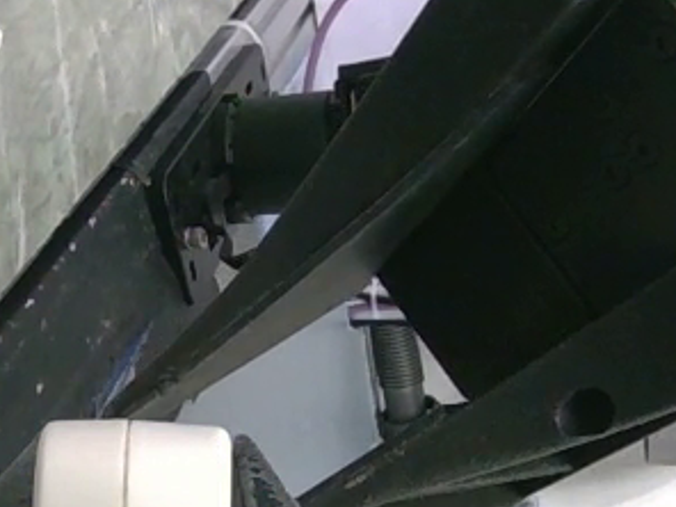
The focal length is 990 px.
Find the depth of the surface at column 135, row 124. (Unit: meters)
about 0.438 meters
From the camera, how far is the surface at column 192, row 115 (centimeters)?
about 49.8 centimeters
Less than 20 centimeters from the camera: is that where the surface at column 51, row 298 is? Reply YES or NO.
NO
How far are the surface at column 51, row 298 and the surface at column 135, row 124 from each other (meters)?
about 0.117 meters
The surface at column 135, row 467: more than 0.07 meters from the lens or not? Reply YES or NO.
YES
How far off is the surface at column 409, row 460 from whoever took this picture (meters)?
about 0.175 meters
